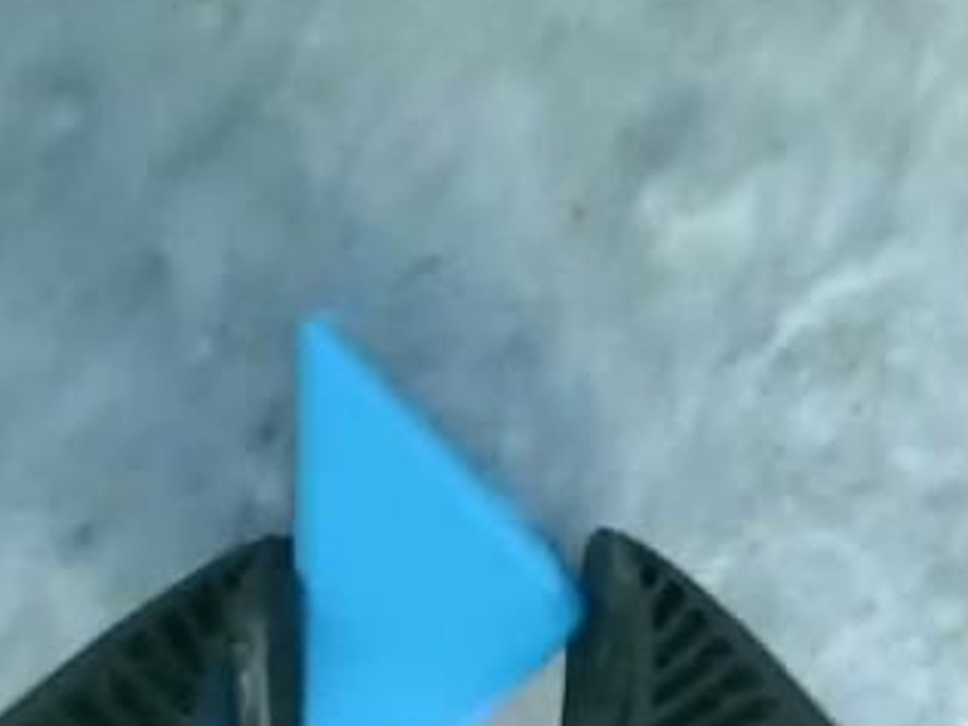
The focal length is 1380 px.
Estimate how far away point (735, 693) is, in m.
0.10
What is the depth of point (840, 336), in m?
0.14
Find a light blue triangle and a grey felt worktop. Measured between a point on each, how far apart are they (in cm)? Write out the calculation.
Light blue triangle: pixel (401, 616), depth ≈ 11.7 cm
Grey felt worktop: pixel (886, 47), depth ≈ 13.1 cm
Offset across the image ≈ 6.8 cm
Depth offset = 13.1 - 11.7 = 1.4 cm
Total distance = √(offset across the image² + depth offset²) = √(6.8² + 1.4²) = 6.9 cm
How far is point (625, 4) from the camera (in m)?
0.13
